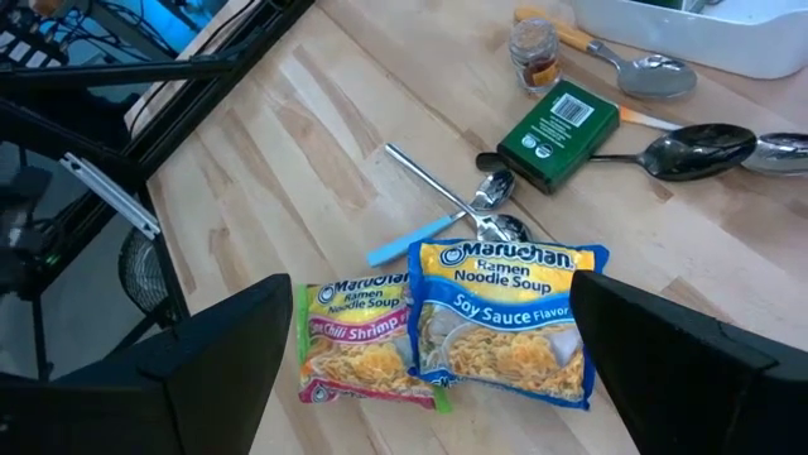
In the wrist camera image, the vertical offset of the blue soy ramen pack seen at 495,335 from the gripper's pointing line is 11.8 cm down.
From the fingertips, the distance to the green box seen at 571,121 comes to 27.2 cm.
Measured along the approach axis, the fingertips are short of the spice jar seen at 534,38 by 27.6 cm.
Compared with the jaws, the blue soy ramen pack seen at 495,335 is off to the right.
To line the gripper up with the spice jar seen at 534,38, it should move 9.8 cm to the right and 8.1 cm up.
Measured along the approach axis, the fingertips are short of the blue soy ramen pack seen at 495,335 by 14.6 cm.
